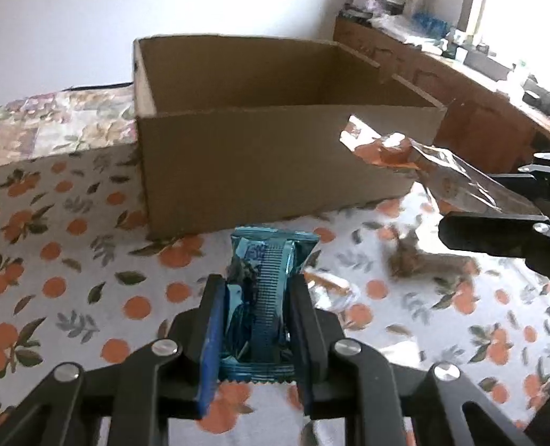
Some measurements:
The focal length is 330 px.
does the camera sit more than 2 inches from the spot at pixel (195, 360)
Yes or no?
Yes.

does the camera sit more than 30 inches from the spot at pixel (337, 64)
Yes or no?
No.

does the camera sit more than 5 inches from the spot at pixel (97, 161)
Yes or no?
Yes.

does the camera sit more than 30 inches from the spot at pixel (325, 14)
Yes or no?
Yes.

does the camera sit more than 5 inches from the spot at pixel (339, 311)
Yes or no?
Yes.

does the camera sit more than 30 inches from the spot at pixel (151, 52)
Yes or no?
No.

